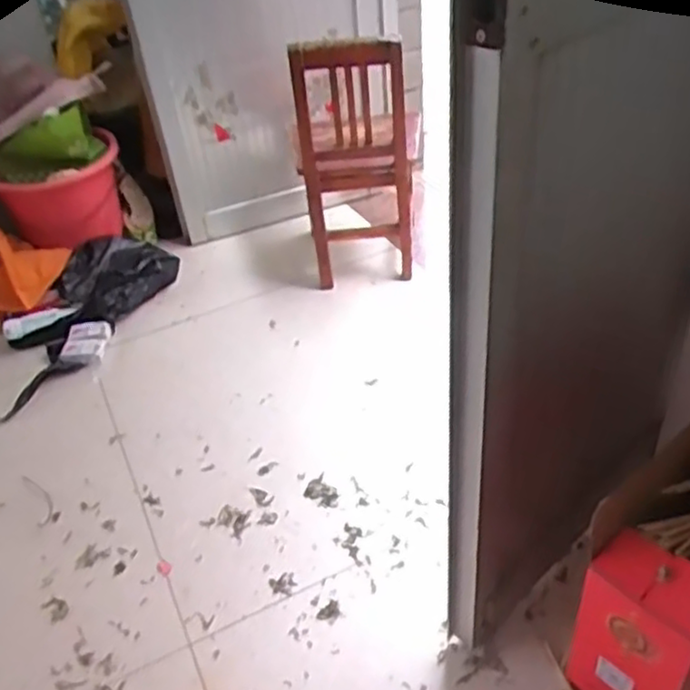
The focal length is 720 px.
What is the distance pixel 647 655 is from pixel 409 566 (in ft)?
1.356

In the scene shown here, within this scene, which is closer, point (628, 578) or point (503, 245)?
point (503, 245)

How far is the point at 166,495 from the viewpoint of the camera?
1.310 meters

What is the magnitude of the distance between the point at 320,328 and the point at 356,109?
1.629 feet

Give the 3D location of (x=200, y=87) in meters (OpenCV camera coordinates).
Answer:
(-0.376, -0.668, 1.881)

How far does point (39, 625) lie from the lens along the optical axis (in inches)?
44.22

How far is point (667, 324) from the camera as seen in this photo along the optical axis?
1028mm

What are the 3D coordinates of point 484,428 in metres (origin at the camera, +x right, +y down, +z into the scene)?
(0.144, 0.087, 0.752)

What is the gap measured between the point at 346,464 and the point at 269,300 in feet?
2.057

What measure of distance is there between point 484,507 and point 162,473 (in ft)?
2.361

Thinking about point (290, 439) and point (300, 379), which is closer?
point (290, 439)

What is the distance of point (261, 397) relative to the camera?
1.503 m

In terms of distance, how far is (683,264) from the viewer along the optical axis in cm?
98.0

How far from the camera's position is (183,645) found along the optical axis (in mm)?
1077

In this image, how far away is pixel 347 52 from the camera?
1.466 m

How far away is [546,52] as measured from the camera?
1.839 feet

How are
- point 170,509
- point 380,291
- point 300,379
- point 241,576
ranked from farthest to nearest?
1. point 380,291
2. point 300,379
3. point 170,509
4. point 241,576

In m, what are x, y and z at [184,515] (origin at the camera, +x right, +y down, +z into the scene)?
(-0.282, 0.300, 1.276)

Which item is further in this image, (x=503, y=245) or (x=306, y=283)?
(x=306, y=283)

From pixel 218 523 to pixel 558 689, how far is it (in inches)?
23.57

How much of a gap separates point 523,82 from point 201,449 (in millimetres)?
1040

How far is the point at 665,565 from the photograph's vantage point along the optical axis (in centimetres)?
78.3

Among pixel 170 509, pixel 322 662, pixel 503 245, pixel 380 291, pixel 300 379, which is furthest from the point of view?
pixel 380 291
